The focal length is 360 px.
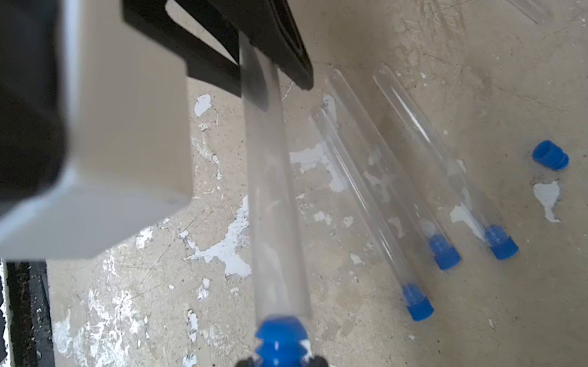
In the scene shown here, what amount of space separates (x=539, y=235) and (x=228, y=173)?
0.24 m

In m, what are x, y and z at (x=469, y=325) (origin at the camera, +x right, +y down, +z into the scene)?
(0.128, 0.097, 0.273)

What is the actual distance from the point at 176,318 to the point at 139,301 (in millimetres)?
29

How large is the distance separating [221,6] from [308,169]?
17.7 centimetres

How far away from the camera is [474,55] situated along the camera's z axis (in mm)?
298

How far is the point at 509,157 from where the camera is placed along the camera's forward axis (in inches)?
11.45

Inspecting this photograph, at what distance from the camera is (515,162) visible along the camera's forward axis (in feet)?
0.95

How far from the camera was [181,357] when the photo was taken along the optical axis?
0.829 feet

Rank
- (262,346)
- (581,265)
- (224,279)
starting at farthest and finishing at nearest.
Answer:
(581,265)
(224,279)
(262,346)

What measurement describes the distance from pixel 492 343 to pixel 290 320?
0.24 meters

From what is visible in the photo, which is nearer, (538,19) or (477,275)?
(477,275)

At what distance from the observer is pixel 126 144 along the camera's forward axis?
47mm

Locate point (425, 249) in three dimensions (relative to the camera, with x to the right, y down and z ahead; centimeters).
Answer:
(9.7, 4.6, 27.7)

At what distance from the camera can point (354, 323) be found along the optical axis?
266mm

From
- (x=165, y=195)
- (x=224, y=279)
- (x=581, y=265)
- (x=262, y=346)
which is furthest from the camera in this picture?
(x=581, y=265)

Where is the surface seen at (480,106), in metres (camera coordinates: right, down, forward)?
(0.146, -0.057, 0.294)

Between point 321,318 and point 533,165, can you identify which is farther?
point 533,165

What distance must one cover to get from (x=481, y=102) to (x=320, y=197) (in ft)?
0.48

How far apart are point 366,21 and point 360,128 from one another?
8.3 centimetres

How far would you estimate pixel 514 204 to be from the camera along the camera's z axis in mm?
287

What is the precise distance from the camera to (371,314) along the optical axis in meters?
0.27

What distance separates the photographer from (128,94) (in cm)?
4.9

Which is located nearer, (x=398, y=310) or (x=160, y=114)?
(x=160, y=114)
